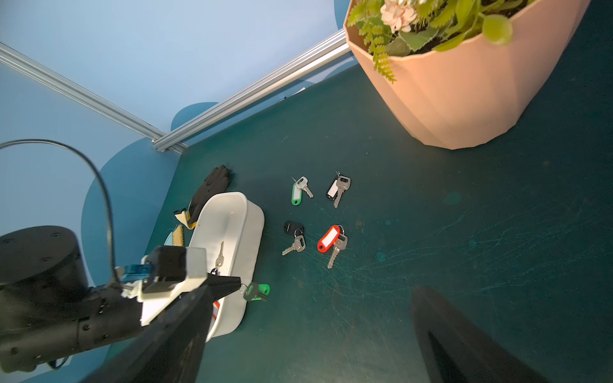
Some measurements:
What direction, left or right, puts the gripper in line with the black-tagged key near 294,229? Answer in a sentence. With the gripper as reference, the black-tagged key near 294,229 sits to the left.
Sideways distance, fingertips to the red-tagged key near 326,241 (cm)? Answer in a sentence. The left/right gap between the gripper fingers and the red-tagged key near 326,241 measures 2.8 cm to the right.
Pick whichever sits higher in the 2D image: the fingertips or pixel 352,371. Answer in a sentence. The fingertips are higher in the 2D image.
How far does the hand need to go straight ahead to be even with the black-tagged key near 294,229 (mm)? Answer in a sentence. Only counting the approach direction, the black-tagged key near 294,229 is forward of the fingertip plane by 265 mm.
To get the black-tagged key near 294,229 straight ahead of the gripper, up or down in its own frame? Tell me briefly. It's down.
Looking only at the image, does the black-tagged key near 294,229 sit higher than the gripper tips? Yes.
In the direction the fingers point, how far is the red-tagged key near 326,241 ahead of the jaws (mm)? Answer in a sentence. Looking down the gripper's axis, the fingertips are behind the red-tagged key near 326,241 by 216 mm.
